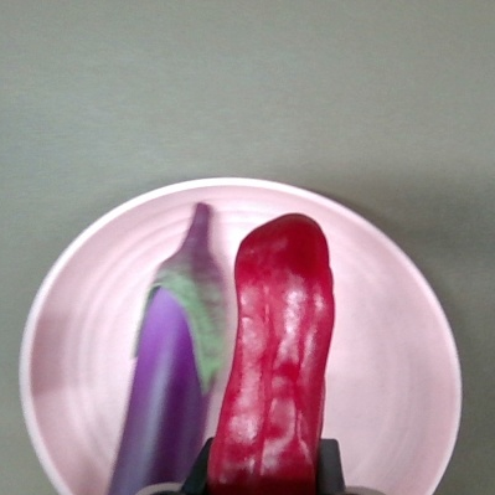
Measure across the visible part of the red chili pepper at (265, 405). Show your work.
Real span ≈ 2.6 cm
Endpoints: (223, 401), (323, 411)
Span in pixels = √((323 - 223)² + (411 - 401)²) = 100 px
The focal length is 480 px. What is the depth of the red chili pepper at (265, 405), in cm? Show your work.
Depth = focal length · real span / span in pixels = 480 · 2.6 / 100 = 12.5 cm
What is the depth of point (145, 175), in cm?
22.6
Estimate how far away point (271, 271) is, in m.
0.12
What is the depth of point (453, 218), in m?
0.22
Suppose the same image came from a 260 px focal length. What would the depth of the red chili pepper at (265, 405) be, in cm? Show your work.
Depth = focal length · real span / span in pixels = 260 · 2.6 / 100 = 6.8 cm
